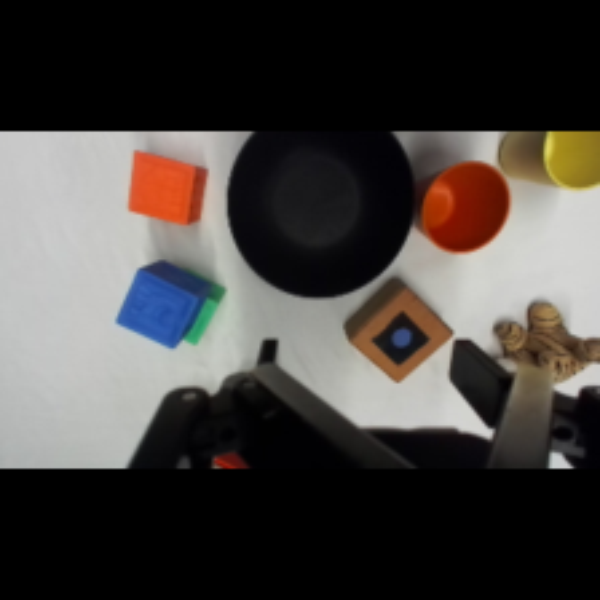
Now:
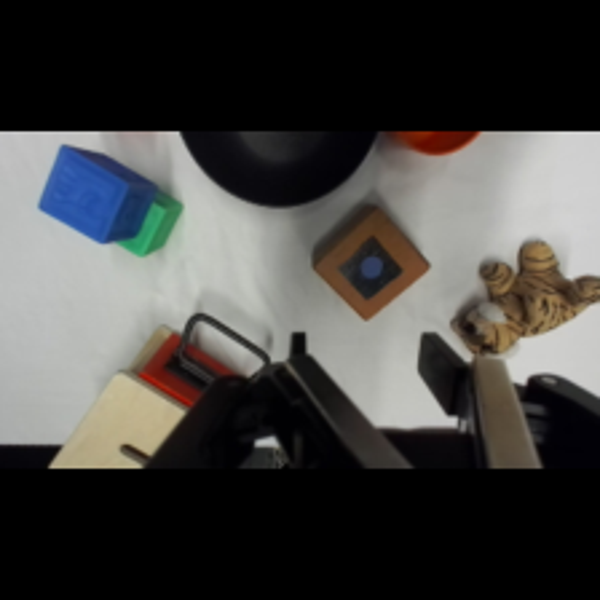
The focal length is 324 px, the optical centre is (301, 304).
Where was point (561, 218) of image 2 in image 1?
[562, 280]
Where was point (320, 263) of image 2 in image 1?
[355, 337]
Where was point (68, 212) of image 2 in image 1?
[142, 324]
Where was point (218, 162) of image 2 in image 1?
[264, 258]
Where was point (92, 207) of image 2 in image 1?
[164, 318]
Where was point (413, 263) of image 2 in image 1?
[439, 332]
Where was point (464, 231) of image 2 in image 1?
[479, 296]
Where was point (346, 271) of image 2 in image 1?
[380, 343]
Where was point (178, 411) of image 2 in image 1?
hidden
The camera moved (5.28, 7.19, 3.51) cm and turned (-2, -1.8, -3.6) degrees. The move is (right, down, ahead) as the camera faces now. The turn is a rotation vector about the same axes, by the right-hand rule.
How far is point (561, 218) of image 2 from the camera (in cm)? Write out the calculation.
Match in image 1: (562, 280)
Lens distortion: small
Without the rotation = (562, 280) rotated by (2, 1.8, 3.6) degrees = (581, 285)
Disparity in y = 285 - 218 = 67 px
Pixels from centre = 285 - 304 = -19 px
Depth = (focal length * move down - pixels from centre * move ahead) / disparity = (324 * 7.19 - (-19) * 3.51) / 67 = (2329.56 - (-66.69)) / 67 = 2396.25 / 67 = 35.8 cm
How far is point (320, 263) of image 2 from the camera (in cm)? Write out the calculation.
Match in image 1: (355, 337)
Lens distortion: small
Without the rotation = (355, 337) rotated by (2, 1.8, 3.6) degrees = (363, 329)
Disparity in y = 329 - 263 = 66 px
Pixels from centre = 329 - 304 = 25 px
Depth = (focal length * move down - pixels from centre * move ahead) / disparity = (324 * 7.19 - 25 * 3.51) / 66 = (2329.56 - 87.75) / 66 = 2241.81 / 66 = 34.0 cm
